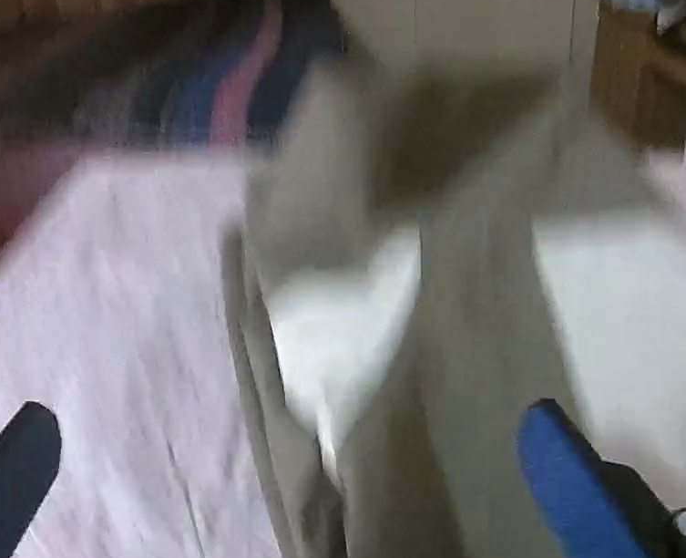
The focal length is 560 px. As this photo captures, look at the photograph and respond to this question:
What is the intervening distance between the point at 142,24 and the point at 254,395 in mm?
2325

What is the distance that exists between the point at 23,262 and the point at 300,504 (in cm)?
31.0

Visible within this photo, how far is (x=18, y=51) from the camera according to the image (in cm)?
197.0

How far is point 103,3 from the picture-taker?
2.82 meters

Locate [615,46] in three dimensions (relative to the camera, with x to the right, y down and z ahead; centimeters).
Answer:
(104.4, -84.5, 181.2)

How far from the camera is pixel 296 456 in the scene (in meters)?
0.25

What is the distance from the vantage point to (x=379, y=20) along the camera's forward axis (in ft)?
8.01

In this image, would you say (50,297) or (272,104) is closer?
(50,297)

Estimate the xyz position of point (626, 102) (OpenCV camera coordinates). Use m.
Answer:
(1.047, -0.621, 1.798)

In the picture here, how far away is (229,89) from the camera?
52.53 inches

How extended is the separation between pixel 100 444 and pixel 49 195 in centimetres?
130.6

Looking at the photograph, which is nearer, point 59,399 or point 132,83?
point 59,399

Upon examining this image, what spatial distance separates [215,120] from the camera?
1.27m

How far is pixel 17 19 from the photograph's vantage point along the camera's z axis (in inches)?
108.30

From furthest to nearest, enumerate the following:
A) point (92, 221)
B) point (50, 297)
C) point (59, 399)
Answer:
point (92, 221)
point (50, 297)
point (59, 399)

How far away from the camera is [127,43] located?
1843 mm

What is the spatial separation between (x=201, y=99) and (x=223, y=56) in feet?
1.28

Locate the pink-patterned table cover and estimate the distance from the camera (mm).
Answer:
[104, 397], 293 mm
